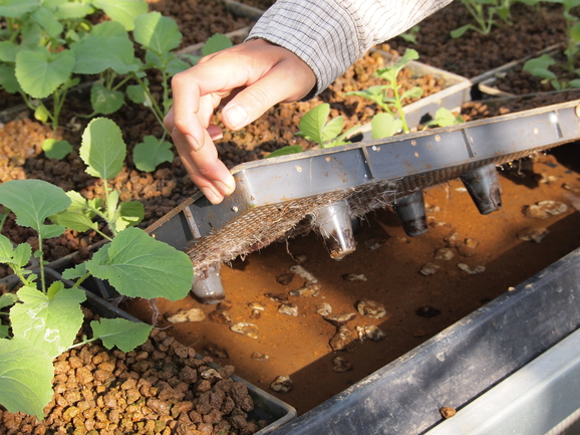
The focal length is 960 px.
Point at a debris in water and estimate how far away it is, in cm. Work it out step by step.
Location: (545, 209)
Endpoints: (524, 212), (567, 206)
Size in pixels = √((567 − 524)² + (212 − 206)²) = 43 px
True size ≈ 4.8 cm
Distance from the camera = focal length × true size ÷ size in pixels = 960 × 4.8 ÷ 43 = 107.2 cm
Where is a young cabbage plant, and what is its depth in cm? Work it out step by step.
Location: (169, 66)
Endpoints: (147, 171), (169, 18)
Size in pixels = √((169 − 147)² + (171 − 18)²) = 155 px
True size ≈ 17.4 cm
Distance from the camera = focal length × true size ÷ size in pixels = 960 × 17.4 ÷ 155 = 107.8 cm
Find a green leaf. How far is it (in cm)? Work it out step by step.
Location: (142, 266)
Endpoints: (94, 254), (192, 279)
Size in pixels = √((192 − 94)² + (279 − 254)²) = 101 px
True size ≈ 8.1 cm
Distance from the camera = focal length × true size ÷ size in pixels = 960 × 8.1 ÷ 101 = 77.0 cm
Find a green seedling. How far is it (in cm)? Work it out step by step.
Location: (395, 125)
Endpoints: (370, 127), (461, 117)
Size in pixels = √((461 − 370)² + (127 − 117)²) = 92 px
True size ≈ 9.6 cm
Distance from the camera = focal length × true size ÷ size in pixels = 960 × 9.6 ÷ 92 = 100.2 cm
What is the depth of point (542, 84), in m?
1.230
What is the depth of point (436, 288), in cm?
96.0
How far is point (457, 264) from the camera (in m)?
0.990
